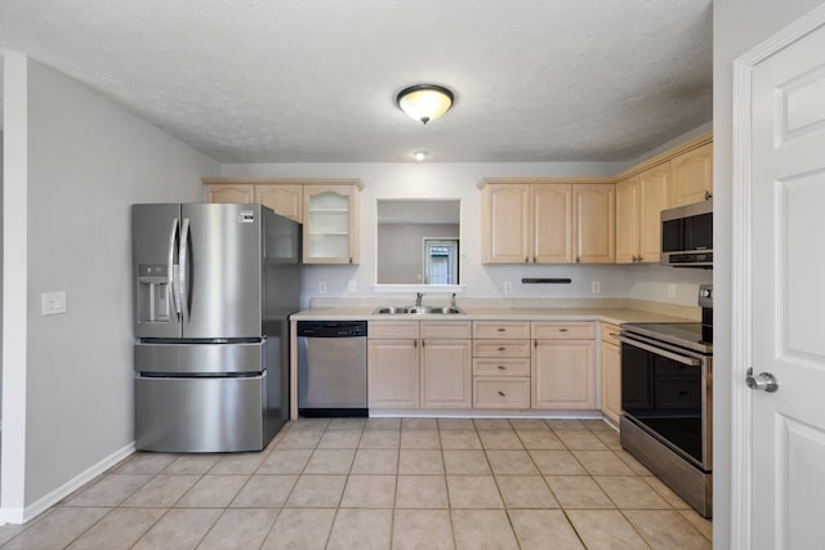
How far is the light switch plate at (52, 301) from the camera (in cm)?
203.2
